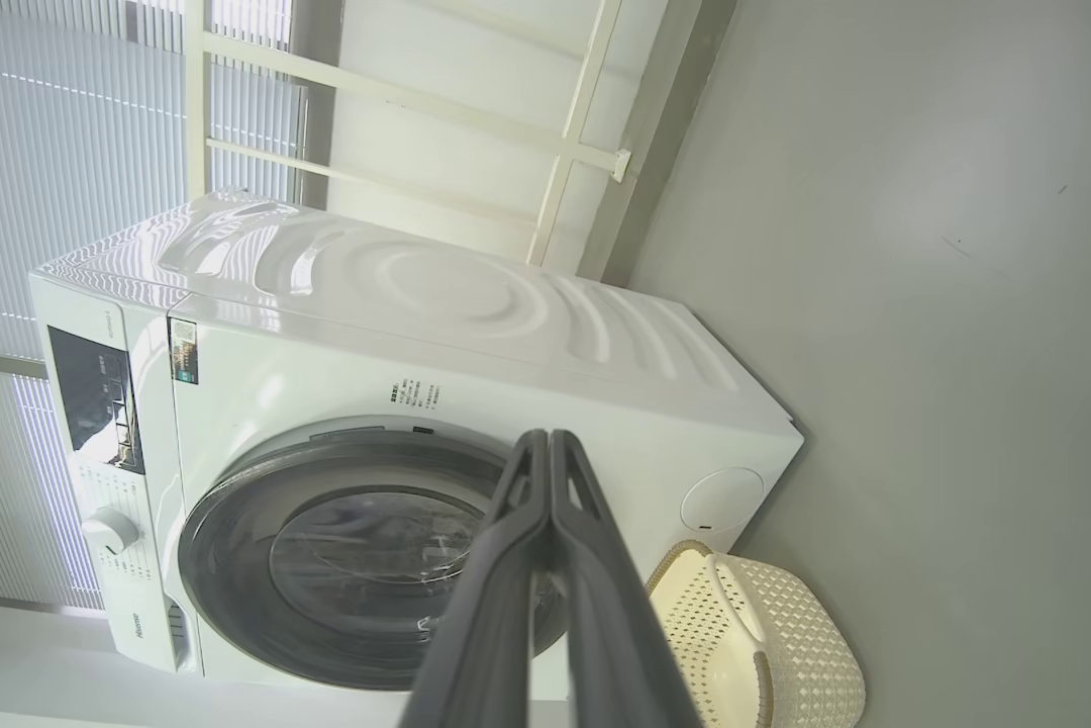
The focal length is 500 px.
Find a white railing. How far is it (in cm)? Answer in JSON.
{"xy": [208, 43], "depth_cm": 94.4}
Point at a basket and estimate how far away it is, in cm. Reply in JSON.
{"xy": [770, 665], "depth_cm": 40.2}
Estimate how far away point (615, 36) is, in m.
1.081
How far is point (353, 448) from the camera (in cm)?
44.8
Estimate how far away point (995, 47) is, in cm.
43.9
